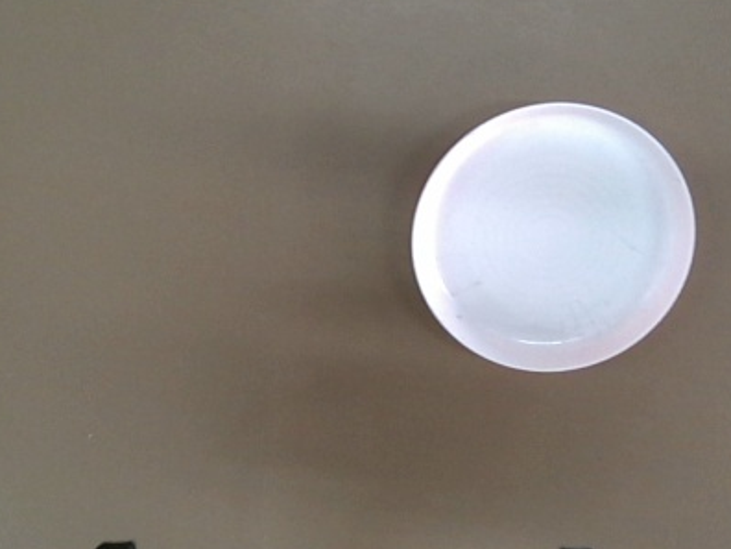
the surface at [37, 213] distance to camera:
531 mm
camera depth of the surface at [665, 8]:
434 mm
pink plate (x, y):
[552, 239]
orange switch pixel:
Orange switch not visible
